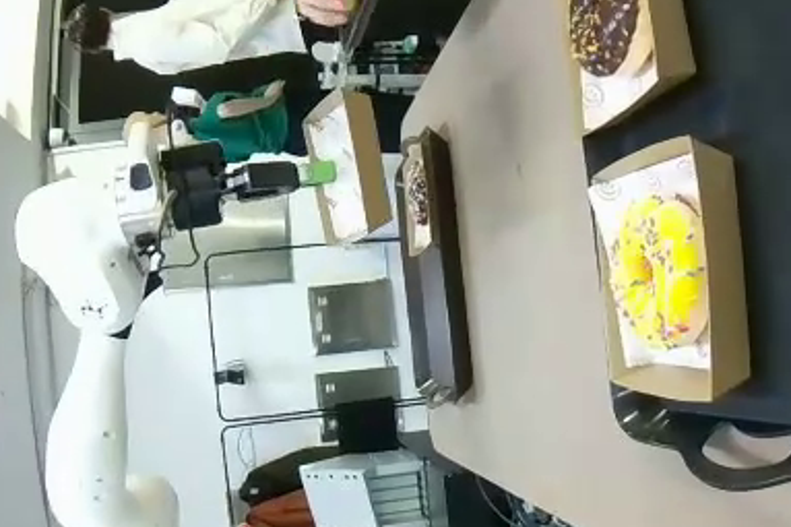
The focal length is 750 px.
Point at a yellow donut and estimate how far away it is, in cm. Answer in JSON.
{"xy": [661, 286], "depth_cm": 42.7}
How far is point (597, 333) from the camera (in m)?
0.610
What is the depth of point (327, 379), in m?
4.449
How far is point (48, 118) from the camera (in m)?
3.890
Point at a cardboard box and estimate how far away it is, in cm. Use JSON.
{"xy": [730, 344], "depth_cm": 38.6}
